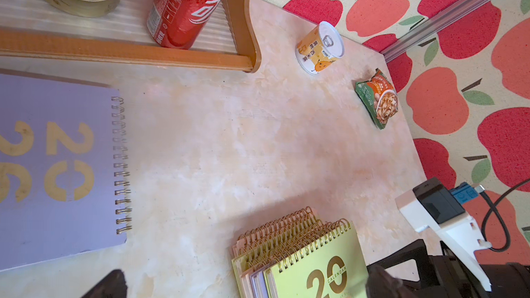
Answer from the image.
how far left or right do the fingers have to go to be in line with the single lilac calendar Probably 18.5 centimetres to the left.
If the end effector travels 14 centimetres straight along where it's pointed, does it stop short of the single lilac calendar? No.
